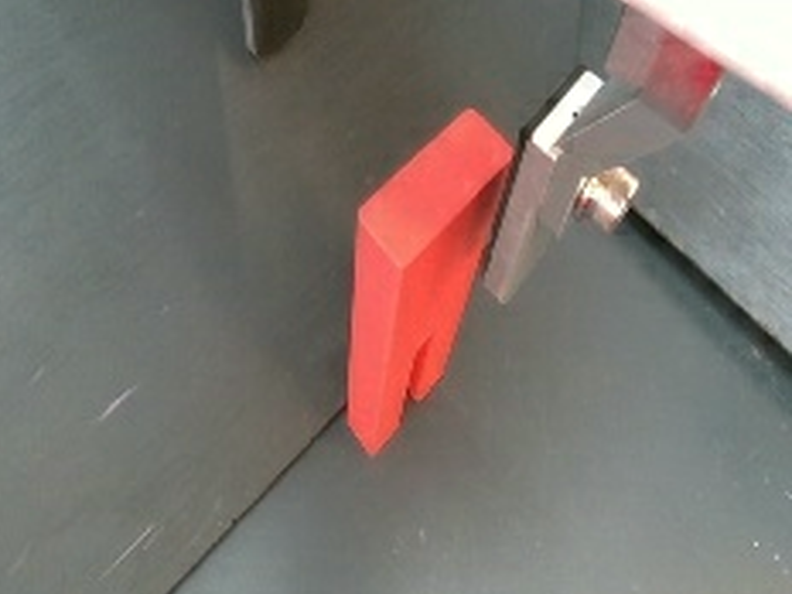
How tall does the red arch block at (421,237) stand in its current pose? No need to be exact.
roughly 4 inches

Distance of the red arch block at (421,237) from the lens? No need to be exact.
roughly 5 inches

